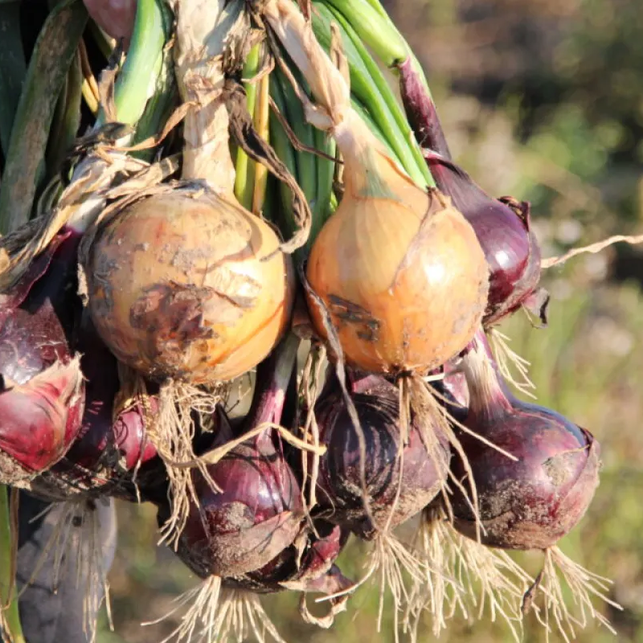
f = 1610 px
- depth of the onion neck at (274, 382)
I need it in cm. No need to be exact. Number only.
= 61
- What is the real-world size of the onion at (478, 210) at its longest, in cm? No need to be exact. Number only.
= 11
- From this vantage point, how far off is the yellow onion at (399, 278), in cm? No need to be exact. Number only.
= 55
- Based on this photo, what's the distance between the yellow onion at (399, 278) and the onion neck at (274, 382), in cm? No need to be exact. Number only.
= 8
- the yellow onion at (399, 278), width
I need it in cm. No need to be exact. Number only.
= 6
